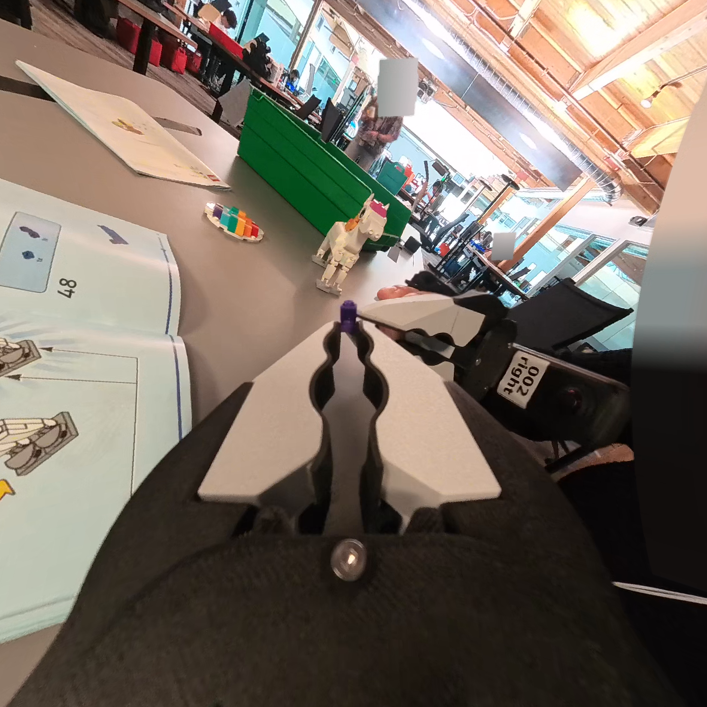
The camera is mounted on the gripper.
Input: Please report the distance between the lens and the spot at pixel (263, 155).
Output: The spot at pixel (263, 155) sits about 51.4 cm away.
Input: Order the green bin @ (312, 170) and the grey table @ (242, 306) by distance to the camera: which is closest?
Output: Going with the grey table.
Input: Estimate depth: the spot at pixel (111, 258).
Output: Approximately 17.5 cm.
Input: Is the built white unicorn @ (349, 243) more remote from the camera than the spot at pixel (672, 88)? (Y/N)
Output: N
